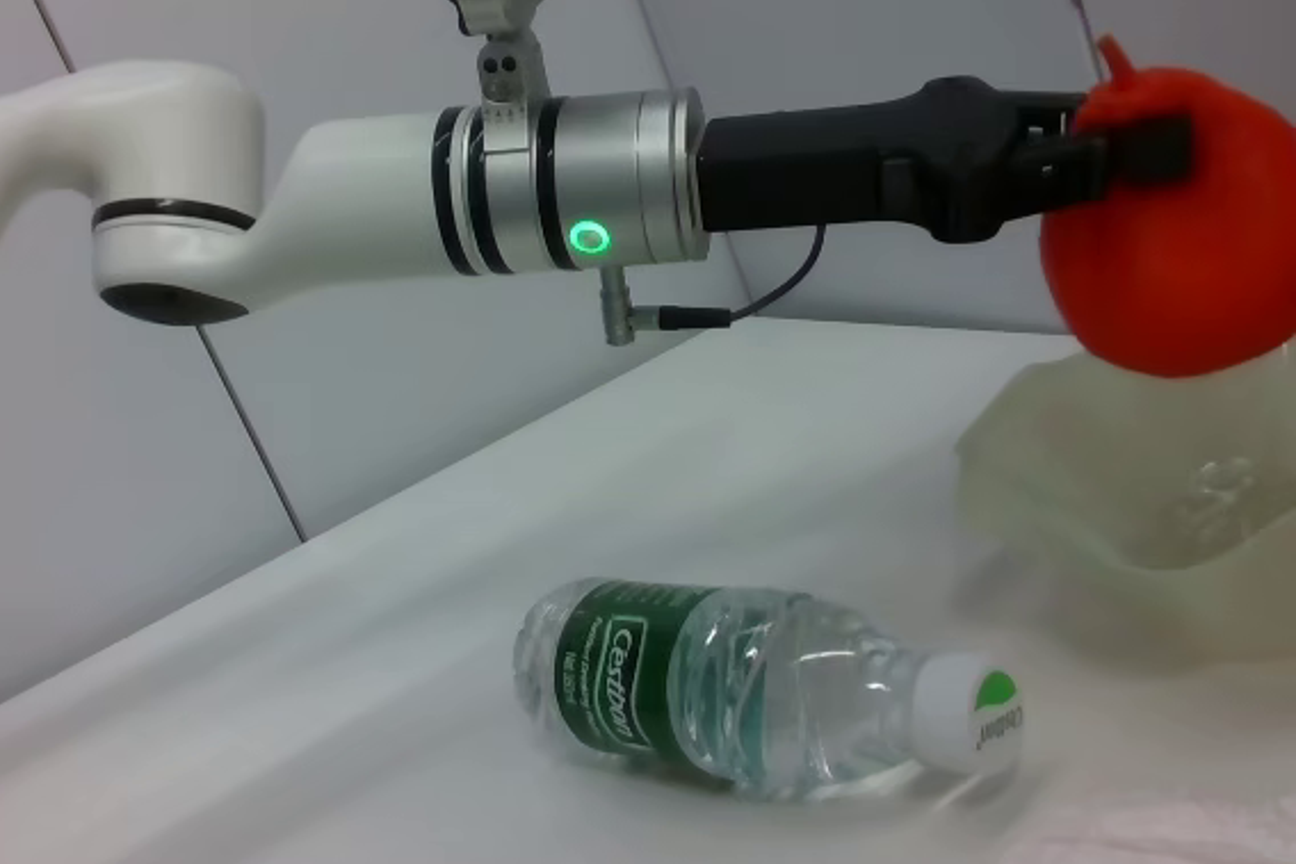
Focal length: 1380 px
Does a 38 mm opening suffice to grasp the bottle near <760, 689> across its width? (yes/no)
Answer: No.
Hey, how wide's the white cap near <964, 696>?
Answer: 31 mm.
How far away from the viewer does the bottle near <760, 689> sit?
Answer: 408 mm.
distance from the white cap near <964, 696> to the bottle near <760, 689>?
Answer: 61 mm.
